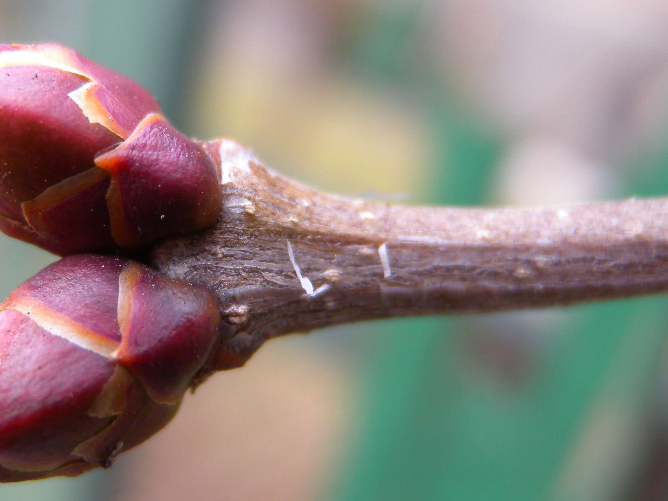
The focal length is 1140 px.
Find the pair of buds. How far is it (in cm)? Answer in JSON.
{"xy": [87, 300], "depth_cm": 3.8}
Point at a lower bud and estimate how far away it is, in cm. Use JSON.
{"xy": [69, 371], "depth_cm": 3.6}
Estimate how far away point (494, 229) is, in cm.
4.1
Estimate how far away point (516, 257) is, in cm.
4.0
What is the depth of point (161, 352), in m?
0.04
